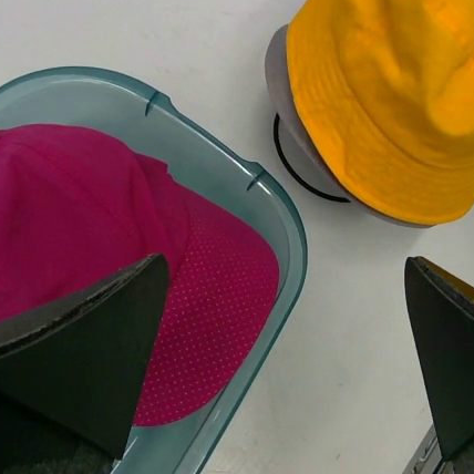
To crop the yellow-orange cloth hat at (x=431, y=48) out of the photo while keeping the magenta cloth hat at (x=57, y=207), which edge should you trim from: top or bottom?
top

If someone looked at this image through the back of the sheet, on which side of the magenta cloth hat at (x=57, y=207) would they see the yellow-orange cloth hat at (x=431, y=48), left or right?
left

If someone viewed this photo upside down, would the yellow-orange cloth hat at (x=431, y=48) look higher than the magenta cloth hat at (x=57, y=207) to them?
no

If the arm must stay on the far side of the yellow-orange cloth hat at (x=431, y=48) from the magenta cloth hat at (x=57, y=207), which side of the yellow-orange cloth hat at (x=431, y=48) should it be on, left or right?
right

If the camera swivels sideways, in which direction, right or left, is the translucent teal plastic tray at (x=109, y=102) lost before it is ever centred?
right

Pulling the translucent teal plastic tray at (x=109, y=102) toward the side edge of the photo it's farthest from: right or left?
right

